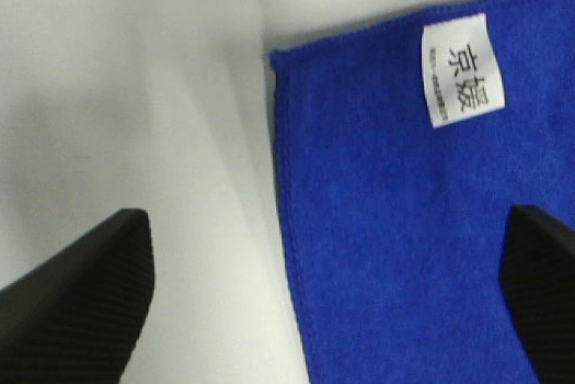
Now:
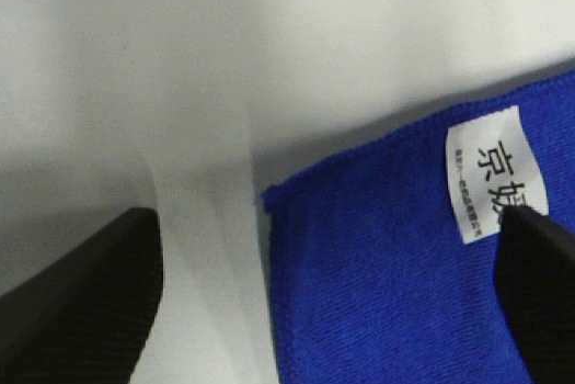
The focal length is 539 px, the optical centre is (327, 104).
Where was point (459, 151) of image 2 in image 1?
[433, 50]
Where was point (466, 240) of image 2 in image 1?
[435, 125]
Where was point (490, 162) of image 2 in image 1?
[458, 62]
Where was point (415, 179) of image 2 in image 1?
[395, 70]
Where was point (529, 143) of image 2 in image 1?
[493, 48]
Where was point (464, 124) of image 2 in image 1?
[438, 26]
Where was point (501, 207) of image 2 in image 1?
[464, 97]
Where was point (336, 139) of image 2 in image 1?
[330, 31]
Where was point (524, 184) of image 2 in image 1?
[484, 78]
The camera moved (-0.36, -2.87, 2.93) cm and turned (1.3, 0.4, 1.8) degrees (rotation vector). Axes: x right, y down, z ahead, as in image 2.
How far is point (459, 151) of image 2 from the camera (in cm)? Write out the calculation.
Same point in image 1: (433, 50)
Lens distortion: small
Without the rotation = (433, 50) rotated by (-1.3, -0.4, -1.8) degrees = (427, 59)
Parallax in y = 59 - 151 = -92 px
Pixels from centre = 59 - 104 = -45 px
Depth = (focal length * move down - pixels from centre * move ahead) / parallax = (539 * (-2.87) - (-45) * 2.93) / (-92) = (-1546.93 - (-131.85)) / (-92) = -1415.08 / (-92) = 15.4 cm
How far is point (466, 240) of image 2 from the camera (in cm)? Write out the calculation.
Same point in image 1: (435, 125)
Lens distortion: small
Without the rotation = (435, 125) rotated by (-1.3, -0.4, -1.8) degrees = (432, 134)
Parallax in y = 134 - 240 = -106 px
Pixels from centre = 134 - 104 = 30 px
Depth = (focal length * move down - pixels from centre * move ahead) / parallax = (539 * (-2.87) - 30 * 2.93) / (-106) = (-1546.93 - 87.9) / (-106) = -1634.83 / (-106) = 15.4 cm
